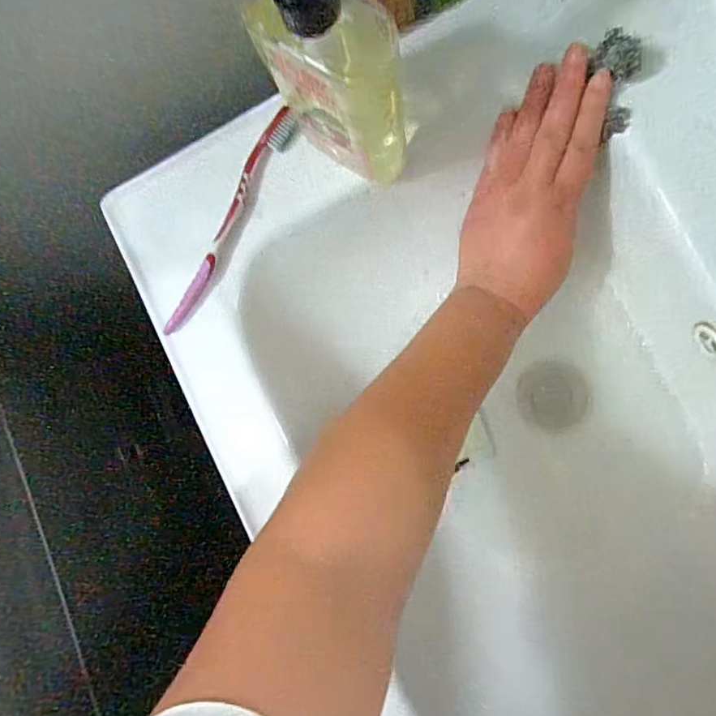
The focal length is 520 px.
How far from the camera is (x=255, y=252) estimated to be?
0.39m

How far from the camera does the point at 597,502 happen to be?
43.5 centimetres

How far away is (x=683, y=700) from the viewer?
372 mm

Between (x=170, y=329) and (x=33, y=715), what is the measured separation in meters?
0.27

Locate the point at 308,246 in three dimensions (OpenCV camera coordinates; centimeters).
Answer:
(-3.8, -8.5, 39.2)

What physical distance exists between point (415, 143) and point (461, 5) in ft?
0.30

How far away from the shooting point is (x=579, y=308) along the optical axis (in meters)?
0.45

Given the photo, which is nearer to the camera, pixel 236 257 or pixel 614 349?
pixel 236 257

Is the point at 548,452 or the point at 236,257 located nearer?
the point at 236,257

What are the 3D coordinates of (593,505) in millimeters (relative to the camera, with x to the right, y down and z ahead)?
(197, 123, 436)

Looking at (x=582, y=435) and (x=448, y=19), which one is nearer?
(x=448, y=19)

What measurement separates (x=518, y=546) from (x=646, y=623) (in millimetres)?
104

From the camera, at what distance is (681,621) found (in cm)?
38.9

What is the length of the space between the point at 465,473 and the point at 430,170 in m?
0.25

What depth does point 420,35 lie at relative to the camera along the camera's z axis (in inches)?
13.70

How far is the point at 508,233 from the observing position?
0.36 metres

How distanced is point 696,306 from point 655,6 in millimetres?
201

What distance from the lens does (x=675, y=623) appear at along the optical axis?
15.37 inches

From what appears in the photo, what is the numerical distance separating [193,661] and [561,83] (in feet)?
1.26

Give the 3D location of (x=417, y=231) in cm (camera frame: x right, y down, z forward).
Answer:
(4.5, -9.7, 39.4)

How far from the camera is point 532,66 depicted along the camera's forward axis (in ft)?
1.16
